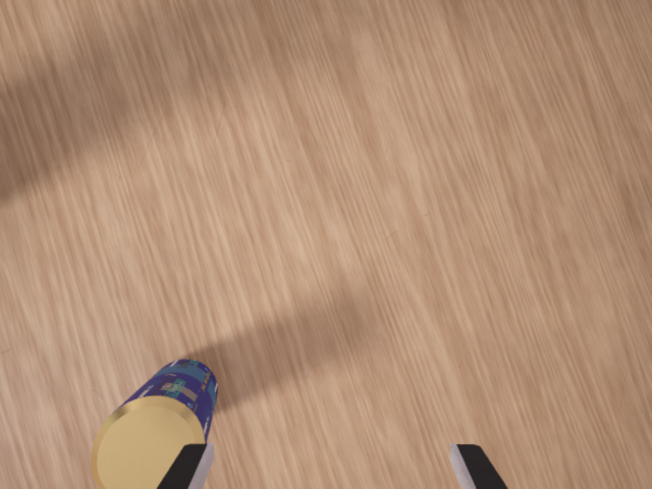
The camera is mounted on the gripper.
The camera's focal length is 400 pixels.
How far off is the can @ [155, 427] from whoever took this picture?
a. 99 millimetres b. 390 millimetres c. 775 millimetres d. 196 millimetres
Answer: d. 196 millimetres
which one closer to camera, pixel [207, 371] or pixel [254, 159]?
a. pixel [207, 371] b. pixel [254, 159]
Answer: a. pixel [207, 371]
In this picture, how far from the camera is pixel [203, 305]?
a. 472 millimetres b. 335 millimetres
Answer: b. 335 millimetres
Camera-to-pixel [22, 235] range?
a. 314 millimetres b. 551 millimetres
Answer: a. 314 millimetres
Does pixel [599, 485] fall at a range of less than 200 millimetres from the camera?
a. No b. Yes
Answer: a. No
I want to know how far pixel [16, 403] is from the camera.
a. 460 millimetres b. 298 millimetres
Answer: b. 298 millimetres
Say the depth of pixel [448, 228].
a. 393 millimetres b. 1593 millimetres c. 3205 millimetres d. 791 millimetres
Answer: a. 393 millimetres
